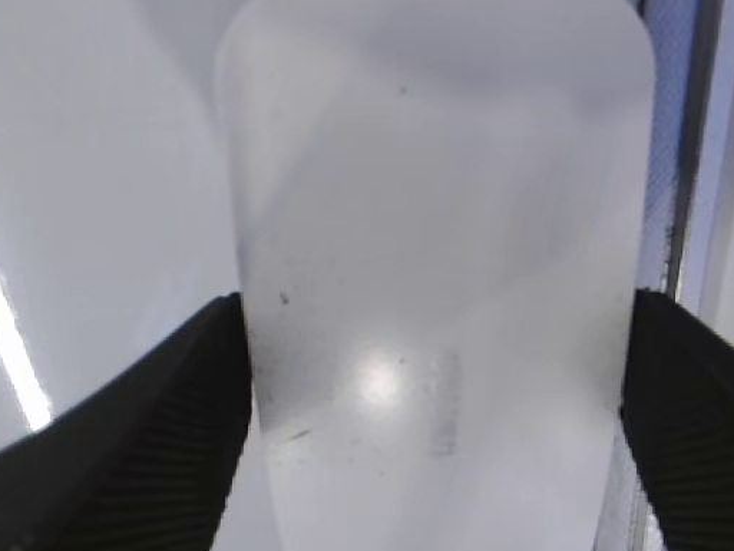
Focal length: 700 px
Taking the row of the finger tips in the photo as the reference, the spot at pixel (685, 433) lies below it.
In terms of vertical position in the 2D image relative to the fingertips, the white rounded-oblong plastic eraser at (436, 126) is further up.
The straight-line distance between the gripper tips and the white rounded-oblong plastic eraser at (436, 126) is 3.9 cm.
